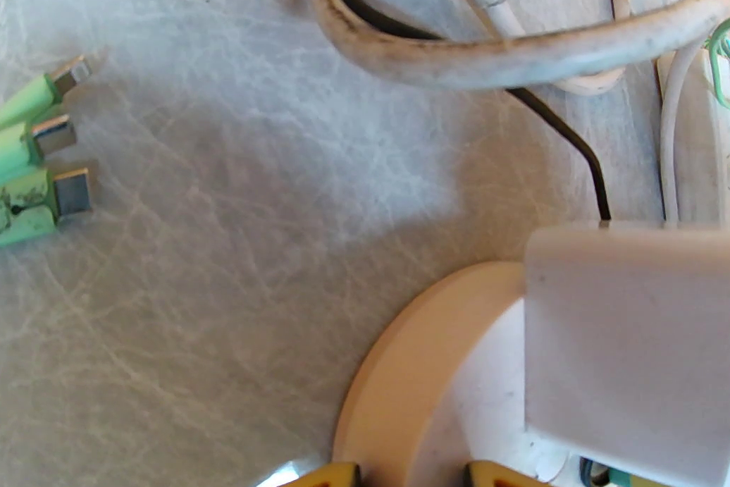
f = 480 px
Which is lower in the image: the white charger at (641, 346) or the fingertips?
In the image, the fingertips appear lower than the white charger at (641, 346).
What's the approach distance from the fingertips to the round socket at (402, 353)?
Still 0.013 m.
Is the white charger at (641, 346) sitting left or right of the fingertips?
The answer is right.
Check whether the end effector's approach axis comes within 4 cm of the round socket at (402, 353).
yep
